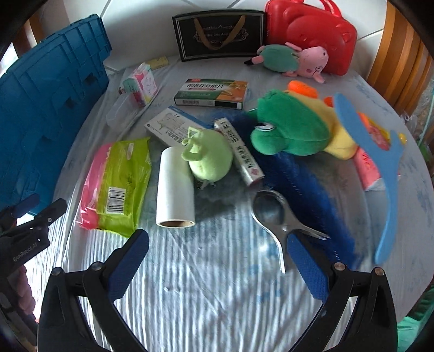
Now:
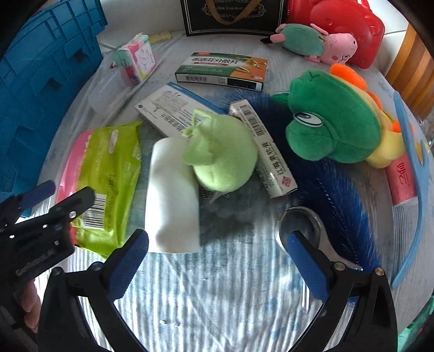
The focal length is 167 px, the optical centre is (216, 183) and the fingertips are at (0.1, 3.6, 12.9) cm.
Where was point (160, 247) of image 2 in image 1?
[166, 227]
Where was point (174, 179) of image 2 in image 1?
[176, 177]
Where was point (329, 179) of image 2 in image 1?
[290, 168]
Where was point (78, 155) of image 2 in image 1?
[101, 161]
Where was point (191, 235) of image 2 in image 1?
[189, 216]
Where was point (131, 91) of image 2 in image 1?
[139, 113]
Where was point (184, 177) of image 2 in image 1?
[183, 175]
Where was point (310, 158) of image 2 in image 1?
[267, 153]
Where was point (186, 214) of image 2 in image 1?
[185, 201]
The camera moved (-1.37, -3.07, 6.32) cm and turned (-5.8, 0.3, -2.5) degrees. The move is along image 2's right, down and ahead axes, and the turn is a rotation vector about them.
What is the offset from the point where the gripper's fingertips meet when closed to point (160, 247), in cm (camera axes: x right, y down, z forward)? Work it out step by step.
Match in image 1: (166, 227)
Lens distortion: too large to triangulate
Estimated depth ≈ 11.2 cm
Right of the camera ≈ -4.2 cm
Down from the camera ≈ 4.8 cm
From the fingertips = (right, down, depth) − fingertips = (-4.2, 4.8, 11.2) − (0.1, 3.6, 12.9) = (-4.3, 1.2, -1.7) cm
Between the fingers? maybe
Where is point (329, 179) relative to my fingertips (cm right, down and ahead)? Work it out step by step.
Match in image 1: (290, 168)
Lens distortion: too large to triangulate
Estimated depth ≈ 12.7 cm
Right of the camera ≈ 10.3 cm
Down from the camera ≈ -0.3 cm
From the fingertips = (right, down, depth) − fingertips = (10.3, -0.3, 12.7) − (0.1, 3.6, 12.9) = (10.2, -3.9, -0.2) cm
Between the fingers? no
